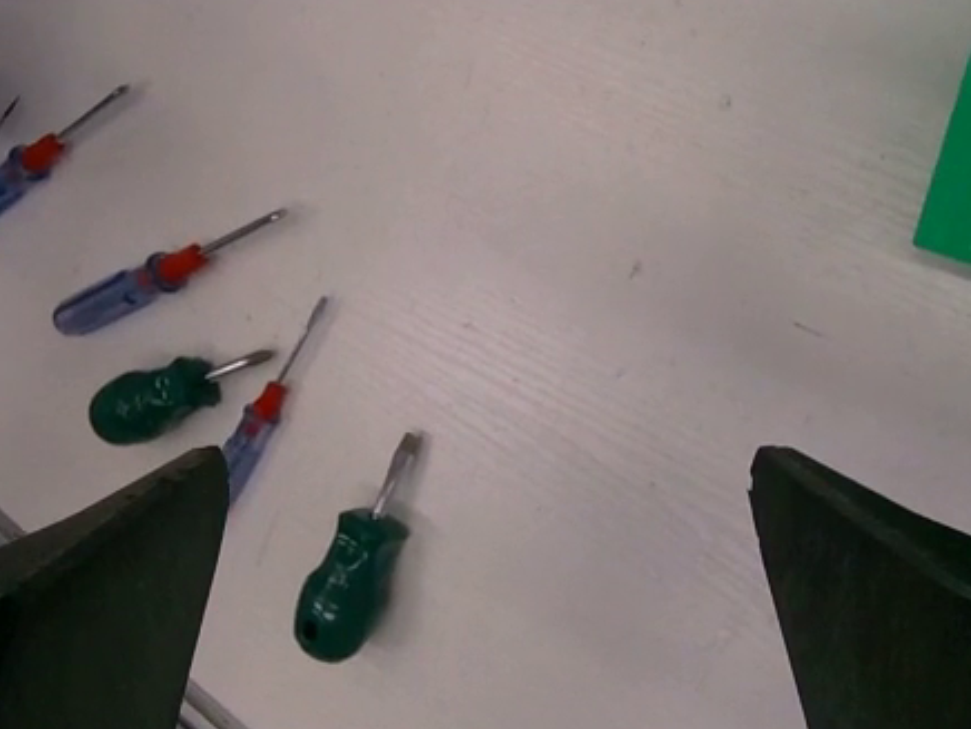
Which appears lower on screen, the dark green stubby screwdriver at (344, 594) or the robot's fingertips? The dark green stubby screwdriver at (344, 594).
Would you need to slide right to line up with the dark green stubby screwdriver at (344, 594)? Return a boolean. False
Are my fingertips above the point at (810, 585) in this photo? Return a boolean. True.
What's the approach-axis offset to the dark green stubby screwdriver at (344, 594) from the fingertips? 70 millimetres.
